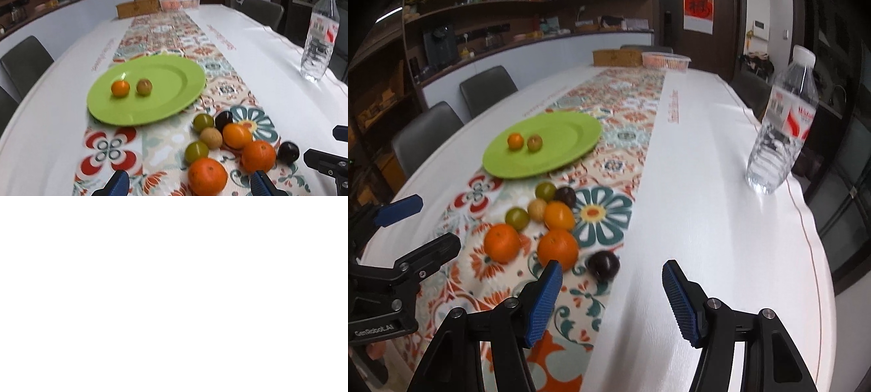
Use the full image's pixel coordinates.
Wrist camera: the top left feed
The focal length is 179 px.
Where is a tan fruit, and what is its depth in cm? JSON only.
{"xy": [211, 138], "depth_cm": 20.8}
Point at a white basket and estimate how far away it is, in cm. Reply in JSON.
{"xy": [180, 2], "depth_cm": 86.3}
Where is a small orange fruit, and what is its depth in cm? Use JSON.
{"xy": [120, 88], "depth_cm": 28.9}
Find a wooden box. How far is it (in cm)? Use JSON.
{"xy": [136, 8], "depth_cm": 85.5}
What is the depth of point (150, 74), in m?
0.346
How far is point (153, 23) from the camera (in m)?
0.695
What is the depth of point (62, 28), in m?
1.115
